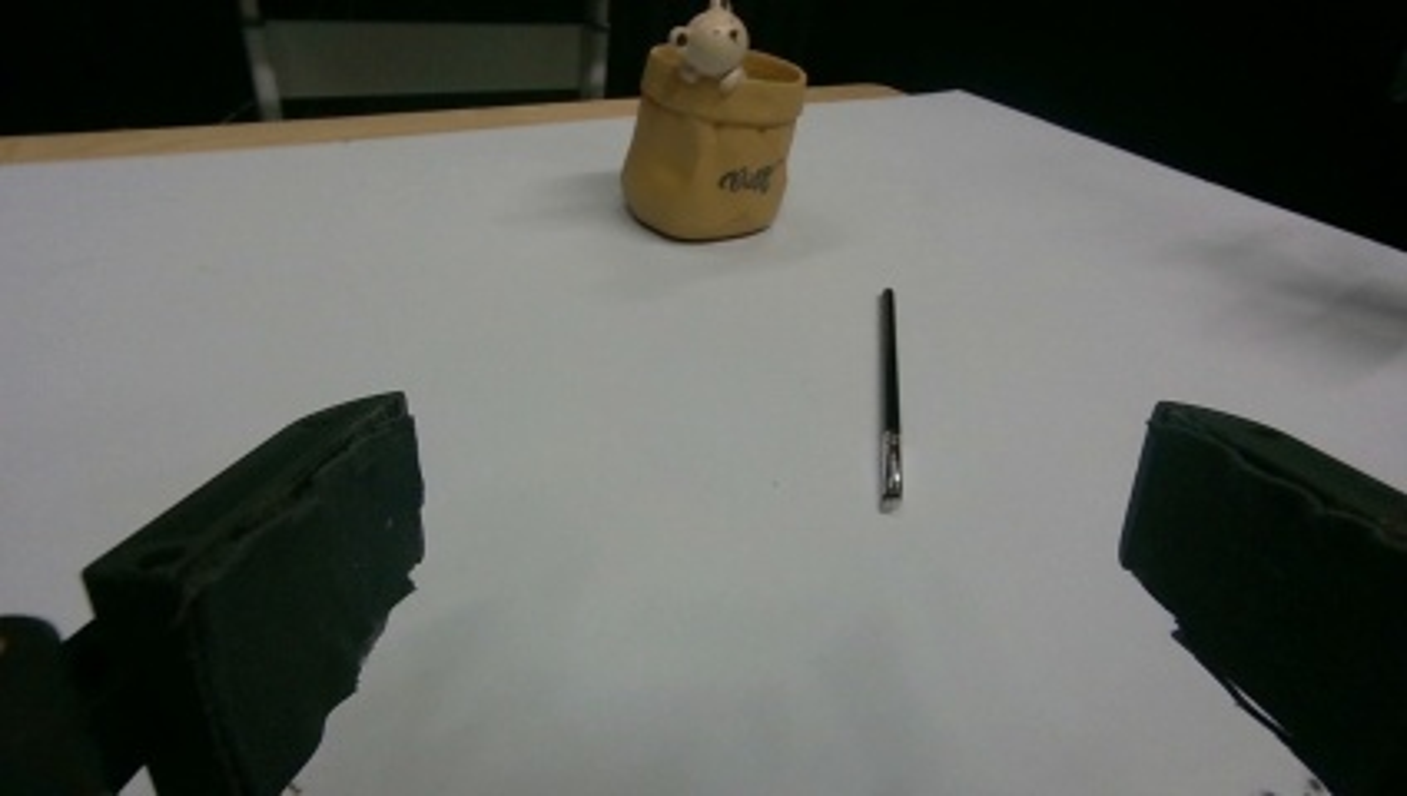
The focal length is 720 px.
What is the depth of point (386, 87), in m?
1.591
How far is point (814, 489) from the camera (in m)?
0.227
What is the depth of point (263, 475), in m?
0.068
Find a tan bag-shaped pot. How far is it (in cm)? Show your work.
Position in the image: (711, 144)
Opposite edges: (634, 129), (784, 159)
Apparent span = √((784 - 634)² + (159 - 129)²) = 153 px
Physical span ≈ 7.4 cm
Distance from the camera = focal length × physical span / apparent span = 720 × 7.4 / 153 = 34.8 cm
